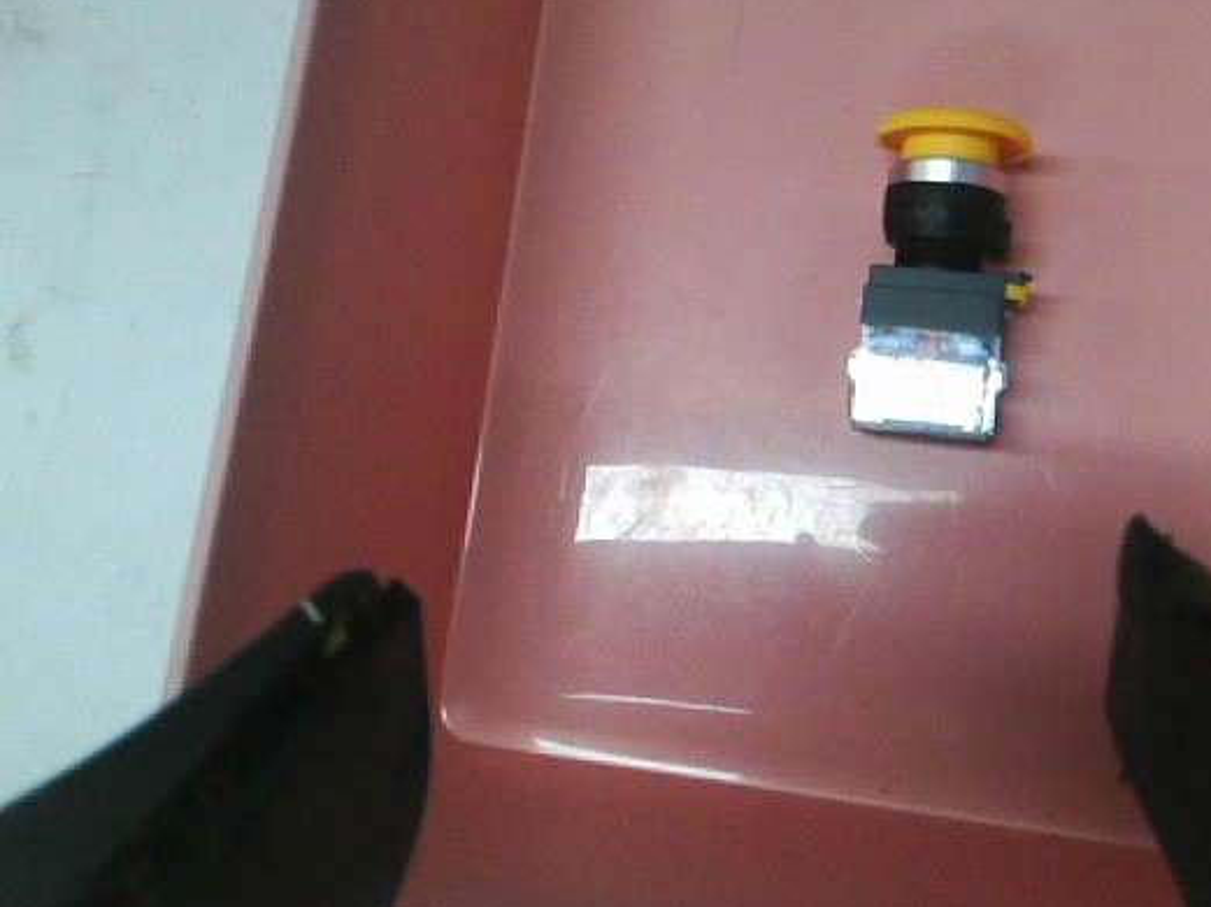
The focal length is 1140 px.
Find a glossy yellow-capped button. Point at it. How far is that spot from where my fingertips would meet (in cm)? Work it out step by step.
Where the fingertips would meet: at (766, 647), depth ≈ 11.7 cm
Glossy yellow-capped button: at (937, 129), depth ≈ 27.3 cm
Forward = object depth - fingertip depth = 27.3 - 11.7 = 15.6 cm
Right of the fingertips ≈ 4.5 cm
Down from the fingertips ≈ -8.1 cm
Straight-line distance = √(forward² + right² + down²) = √(15.6² + 4.5² + (-8.1)²) = 18.1 cm
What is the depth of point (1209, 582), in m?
0.103
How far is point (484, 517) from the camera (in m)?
0.308
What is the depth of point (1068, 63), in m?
0.306
